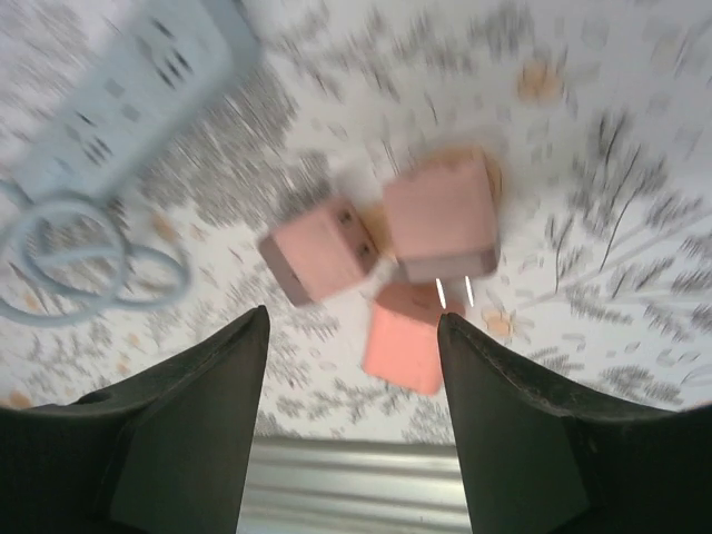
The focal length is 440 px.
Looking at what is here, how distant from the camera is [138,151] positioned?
21.3cm

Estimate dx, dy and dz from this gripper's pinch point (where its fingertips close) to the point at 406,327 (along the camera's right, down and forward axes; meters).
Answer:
(0.024, 0.009, 0.051)

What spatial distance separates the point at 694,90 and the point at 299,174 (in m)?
0.161

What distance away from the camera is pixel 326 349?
261 mm

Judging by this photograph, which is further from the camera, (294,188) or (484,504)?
(294,188)

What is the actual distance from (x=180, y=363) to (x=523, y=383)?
0.236ft

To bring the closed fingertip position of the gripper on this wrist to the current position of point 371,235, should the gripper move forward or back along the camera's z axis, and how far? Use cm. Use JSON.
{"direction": "forward", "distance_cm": 6.8}

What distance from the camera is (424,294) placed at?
20.9cm

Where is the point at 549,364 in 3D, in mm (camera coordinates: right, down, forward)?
(93, 48, 212)

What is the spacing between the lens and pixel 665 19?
0.144m

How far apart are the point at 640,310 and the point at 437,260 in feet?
0.298

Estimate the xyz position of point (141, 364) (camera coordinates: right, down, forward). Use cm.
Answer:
(-16.8, 7.7, 33.8)

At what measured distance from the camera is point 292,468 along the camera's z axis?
1.067 ft

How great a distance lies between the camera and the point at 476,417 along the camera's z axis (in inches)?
4.01

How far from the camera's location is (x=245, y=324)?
0.416 ft

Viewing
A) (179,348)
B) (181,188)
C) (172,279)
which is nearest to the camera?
(181,188)

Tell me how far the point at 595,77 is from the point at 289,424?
0.875 feet

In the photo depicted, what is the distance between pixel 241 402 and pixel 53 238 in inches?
10.88

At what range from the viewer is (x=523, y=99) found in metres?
0.168

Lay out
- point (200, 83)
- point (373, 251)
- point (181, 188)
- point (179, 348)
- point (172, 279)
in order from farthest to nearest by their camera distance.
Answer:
point (179, 348) → point (172, 279) → point (181, 188) → point (373, 251) → point (200, 83)

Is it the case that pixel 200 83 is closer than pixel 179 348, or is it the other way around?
pixel 200 83

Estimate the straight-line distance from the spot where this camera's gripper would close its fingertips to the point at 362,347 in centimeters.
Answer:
10.5

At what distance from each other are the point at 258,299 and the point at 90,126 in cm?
12.6

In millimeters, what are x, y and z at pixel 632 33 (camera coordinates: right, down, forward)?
(94, -79, 148)

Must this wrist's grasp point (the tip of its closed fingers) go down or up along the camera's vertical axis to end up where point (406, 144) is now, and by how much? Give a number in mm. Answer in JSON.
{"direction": "up", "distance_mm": 72}

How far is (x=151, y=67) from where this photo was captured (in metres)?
0.190
